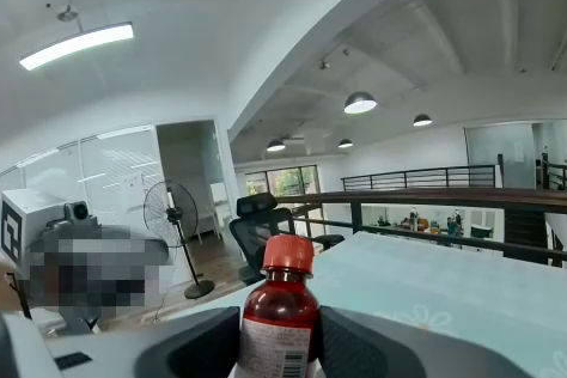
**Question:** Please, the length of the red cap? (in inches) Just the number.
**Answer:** 1.1

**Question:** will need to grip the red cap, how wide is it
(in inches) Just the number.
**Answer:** 0.7

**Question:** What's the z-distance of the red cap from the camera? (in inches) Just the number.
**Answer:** 4.0

